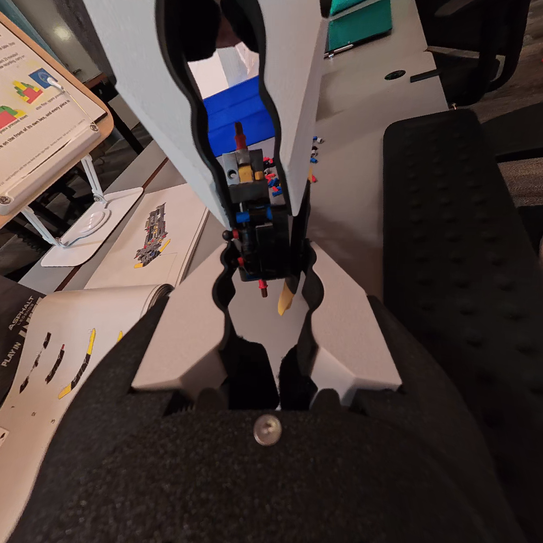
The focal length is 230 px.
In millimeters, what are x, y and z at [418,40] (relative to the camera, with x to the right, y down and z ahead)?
(316, -498, 491)

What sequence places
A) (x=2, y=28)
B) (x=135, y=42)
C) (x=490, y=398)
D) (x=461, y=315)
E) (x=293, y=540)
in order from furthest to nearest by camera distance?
1. (x=2, y=28)
2. (x=461, y=315)
3. (x=490, y=398)
4. (x=135, y=42)
5. (x=293, y=540)

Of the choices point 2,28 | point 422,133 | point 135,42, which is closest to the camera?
point 135,42

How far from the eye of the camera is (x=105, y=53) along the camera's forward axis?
0.073 m

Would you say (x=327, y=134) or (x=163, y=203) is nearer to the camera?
(x=327, y=134)

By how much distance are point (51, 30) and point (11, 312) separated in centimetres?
511.6

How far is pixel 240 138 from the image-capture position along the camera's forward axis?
0.132 m

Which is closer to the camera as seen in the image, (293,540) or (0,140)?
(293,540)

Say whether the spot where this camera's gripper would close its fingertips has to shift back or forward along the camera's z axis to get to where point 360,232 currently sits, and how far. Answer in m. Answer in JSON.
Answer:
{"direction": "forward", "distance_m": 0.097}

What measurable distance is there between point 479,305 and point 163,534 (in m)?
0.199

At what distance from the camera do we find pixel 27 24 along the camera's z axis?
2.903 meters

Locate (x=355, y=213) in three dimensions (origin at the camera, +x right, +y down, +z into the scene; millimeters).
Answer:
(99, -68, 268)

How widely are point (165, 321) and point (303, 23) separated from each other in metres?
0.107

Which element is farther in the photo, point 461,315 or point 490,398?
point 461,315

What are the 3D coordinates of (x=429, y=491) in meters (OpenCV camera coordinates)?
(0.029, 0.040, 0.042)

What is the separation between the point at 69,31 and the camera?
327.4 centimetres

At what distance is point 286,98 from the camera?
0.259 feet

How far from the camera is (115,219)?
477 mm

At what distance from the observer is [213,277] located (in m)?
0.105

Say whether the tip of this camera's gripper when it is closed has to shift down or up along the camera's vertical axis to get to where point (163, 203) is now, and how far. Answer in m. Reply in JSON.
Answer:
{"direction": "up", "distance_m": 0.118}

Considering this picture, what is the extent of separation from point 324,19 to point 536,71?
231.2cm

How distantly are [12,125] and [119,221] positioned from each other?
0.187 meters

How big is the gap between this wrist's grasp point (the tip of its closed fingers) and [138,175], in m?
0.608

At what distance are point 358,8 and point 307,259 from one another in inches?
47.39

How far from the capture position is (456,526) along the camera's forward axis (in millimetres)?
38

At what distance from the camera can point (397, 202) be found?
23.2cm

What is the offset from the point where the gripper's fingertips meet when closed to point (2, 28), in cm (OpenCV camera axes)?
(-41.8, -36.3, 20.1)
